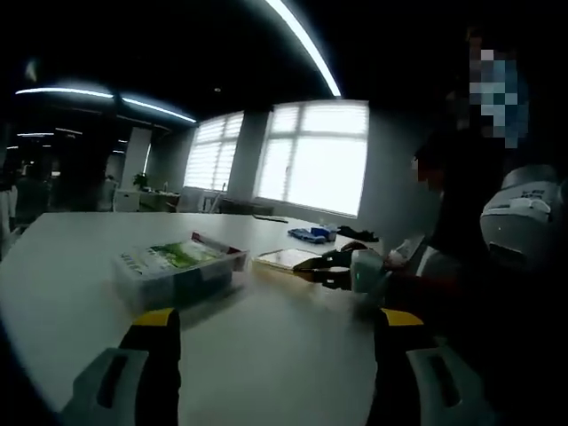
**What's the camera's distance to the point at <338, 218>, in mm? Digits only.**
2409

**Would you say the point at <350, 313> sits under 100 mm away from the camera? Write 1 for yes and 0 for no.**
0

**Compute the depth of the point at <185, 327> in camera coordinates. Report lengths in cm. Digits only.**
19.5

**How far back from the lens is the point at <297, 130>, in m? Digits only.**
2.723

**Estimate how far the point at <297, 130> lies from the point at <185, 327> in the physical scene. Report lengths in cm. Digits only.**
304.1

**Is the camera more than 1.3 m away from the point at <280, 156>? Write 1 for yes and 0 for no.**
1

